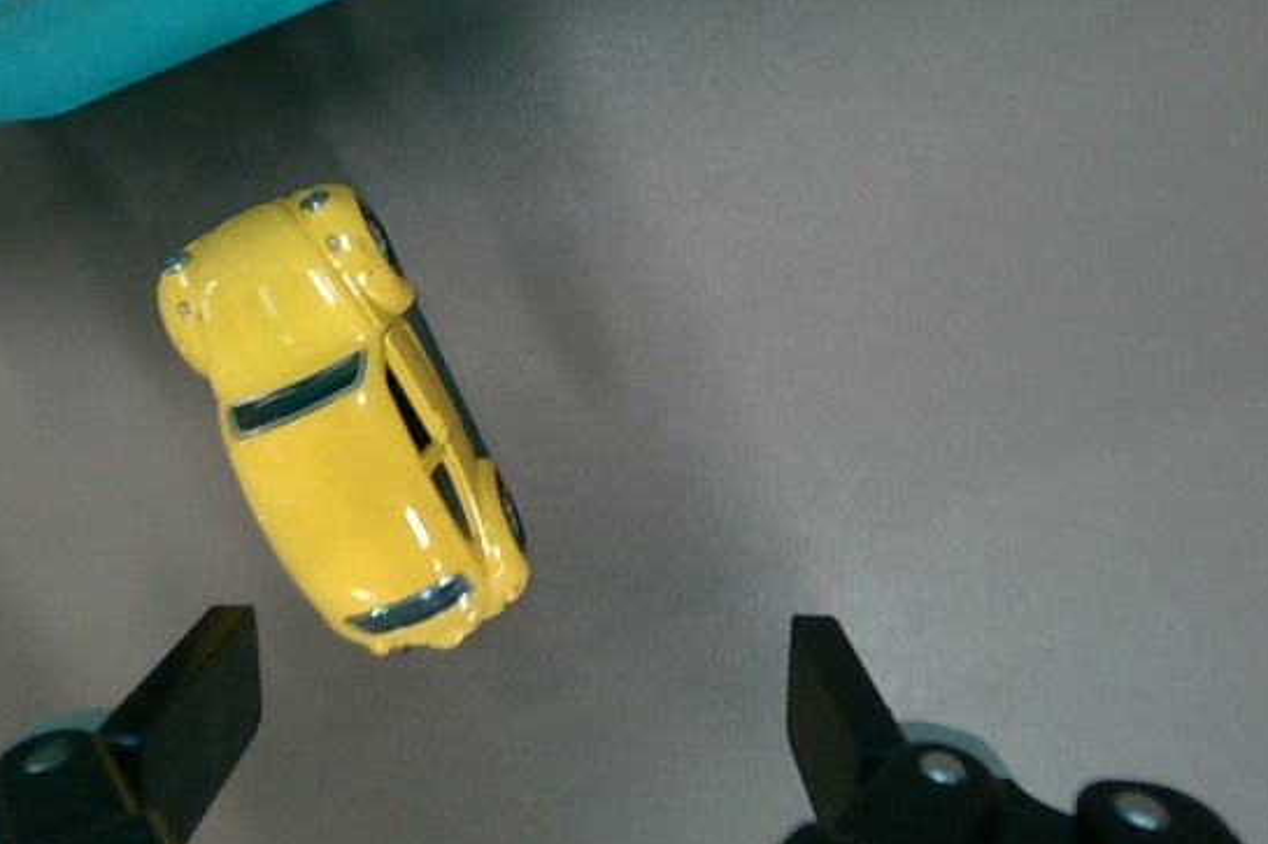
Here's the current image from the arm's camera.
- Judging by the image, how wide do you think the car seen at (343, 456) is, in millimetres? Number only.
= 49
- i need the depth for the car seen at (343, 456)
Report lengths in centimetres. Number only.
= 17.5
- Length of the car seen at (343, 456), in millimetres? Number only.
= 104
